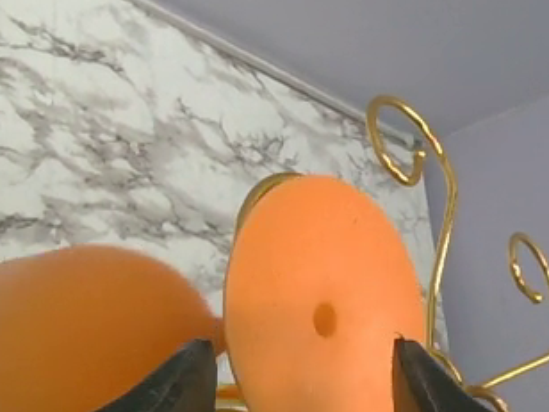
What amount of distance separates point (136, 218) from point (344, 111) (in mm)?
394

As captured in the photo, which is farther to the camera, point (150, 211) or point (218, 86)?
point (218, 86)

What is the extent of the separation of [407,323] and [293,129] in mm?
619

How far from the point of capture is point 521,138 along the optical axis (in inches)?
37.82

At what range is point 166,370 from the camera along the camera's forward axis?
0.123 meters

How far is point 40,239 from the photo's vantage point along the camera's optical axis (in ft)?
1.702

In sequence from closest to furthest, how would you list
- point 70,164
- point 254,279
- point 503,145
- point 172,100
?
point 254,279, point 70,164, point 172,100, point 503,145

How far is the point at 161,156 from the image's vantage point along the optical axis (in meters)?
0.636

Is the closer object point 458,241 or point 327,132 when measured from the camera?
point 327,132

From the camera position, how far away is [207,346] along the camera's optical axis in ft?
0.460

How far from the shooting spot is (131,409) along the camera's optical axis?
0.103 metres

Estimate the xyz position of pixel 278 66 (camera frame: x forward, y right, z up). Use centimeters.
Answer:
(81.4, 0.6, 15.7)

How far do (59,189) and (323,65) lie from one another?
1.296 feet

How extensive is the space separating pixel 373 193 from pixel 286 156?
168 millimetres

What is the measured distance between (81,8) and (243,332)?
20.83 inches

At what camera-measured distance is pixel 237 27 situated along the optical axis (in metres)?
0.753

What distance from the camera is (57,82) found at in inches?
22.69

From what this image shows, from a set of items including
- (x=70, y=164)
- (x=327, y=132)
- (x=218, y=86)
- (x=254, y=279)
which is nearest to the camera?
(x=254, y=279)

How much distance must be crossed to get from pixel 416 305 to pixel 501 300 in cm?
78.4

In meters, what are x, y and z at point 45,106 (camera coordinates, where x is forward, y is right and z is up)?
(0.560, -0.175, 0.075)

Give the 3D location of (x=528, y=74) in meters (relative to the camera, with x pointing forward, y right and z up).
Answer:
(0.886, 0.326, 0.169)

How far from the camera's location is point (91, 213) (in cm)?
56.0

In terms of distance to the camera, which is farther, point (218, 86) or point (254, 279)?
point (218, 86)
